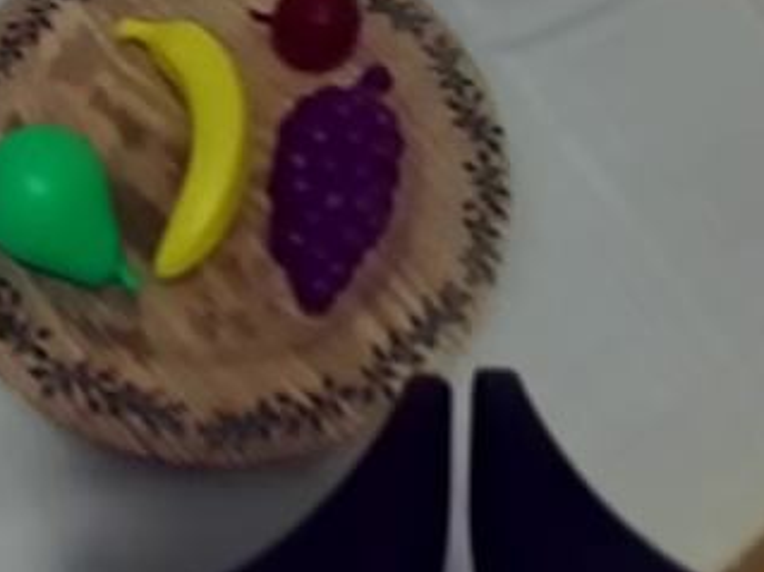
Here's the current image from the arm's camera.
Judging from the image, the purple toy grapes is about 108 millimeters long.
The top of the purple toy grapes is 51 millimeters above the tabletop.
